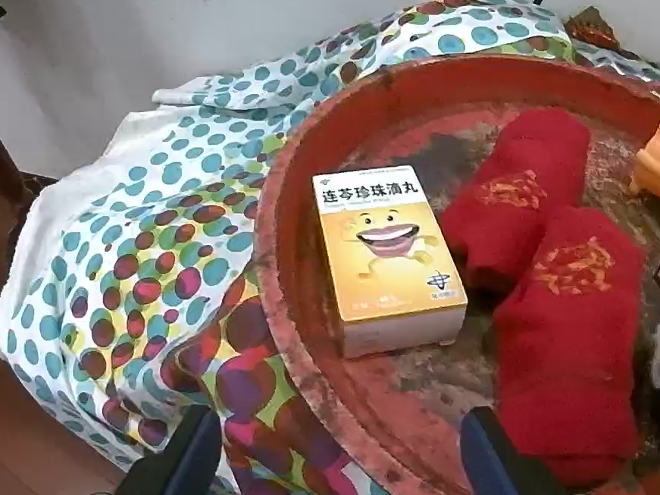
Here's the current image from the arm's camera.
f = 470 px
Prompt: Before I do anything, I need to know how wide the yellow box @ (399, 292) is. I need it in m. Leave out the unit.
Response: 0.050

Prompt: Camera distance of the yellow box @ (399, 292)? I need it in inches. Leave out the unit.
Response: 7.0

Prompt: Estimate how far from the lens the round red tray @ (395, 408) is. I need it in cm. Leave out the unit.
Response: 18.0

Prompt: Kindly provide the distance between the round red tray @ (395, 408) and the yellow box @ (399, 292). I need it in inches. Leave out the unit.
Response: 1.8

